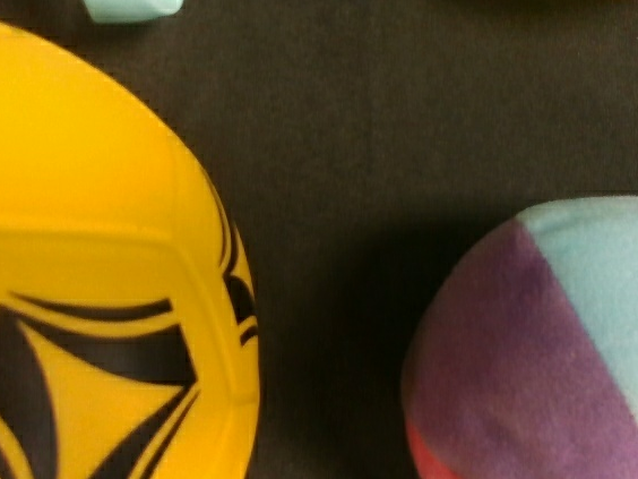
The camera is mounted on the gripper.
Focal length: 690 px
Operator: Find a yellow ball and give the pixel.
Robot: [76, 291]
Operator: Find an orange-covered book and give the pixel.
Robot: Not found.
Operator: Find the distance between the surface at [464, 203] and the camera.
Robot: 22.8 cm.
